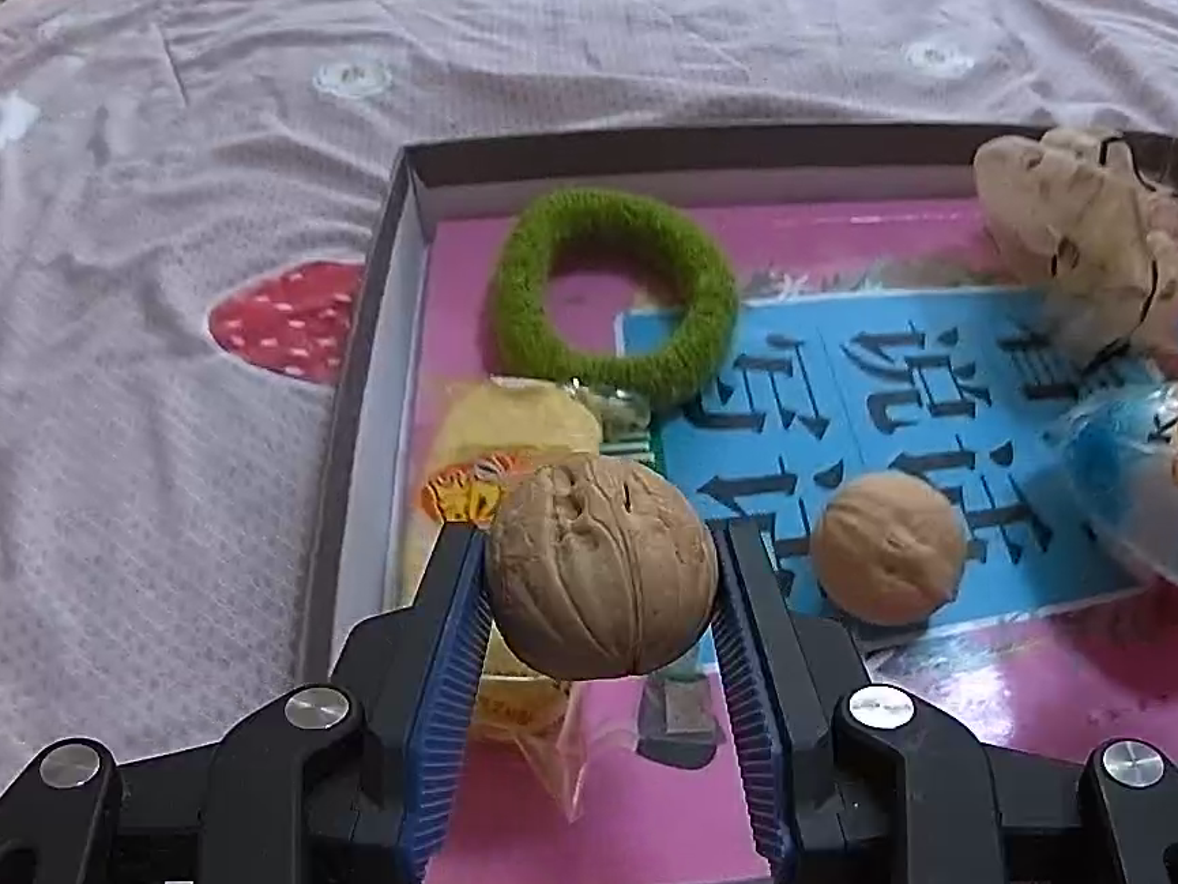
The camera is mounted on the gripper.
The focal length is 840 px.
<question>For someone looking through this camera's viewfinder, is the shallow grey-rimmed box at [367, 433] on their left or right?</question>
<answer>left</answer>
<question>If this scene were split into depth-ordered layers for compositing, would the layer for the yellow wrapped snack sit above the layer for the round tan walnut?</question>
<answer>no</answer>
